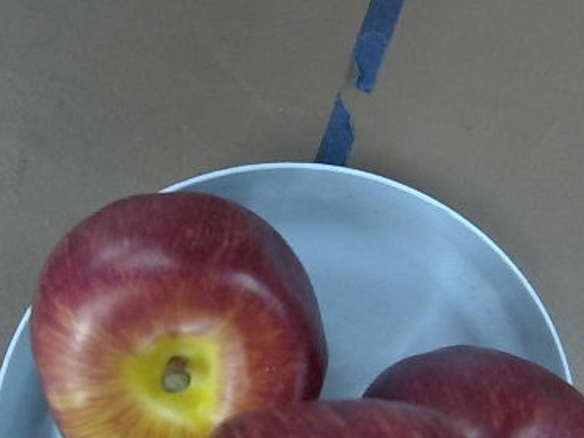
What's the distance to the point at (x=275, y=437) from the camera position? about 12.8 cm
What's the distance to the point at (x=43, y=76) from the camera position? about 22.8 cm
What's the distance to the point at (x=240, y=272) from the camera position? about 17.0 cm
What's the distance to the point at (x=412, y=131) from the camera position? about 23.6 cm
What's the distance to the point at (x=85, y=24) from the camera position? about 22.7 cm
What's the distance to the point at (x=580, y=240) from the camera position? about 24.3 cm
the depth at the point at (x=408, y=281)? about 23.6 cm
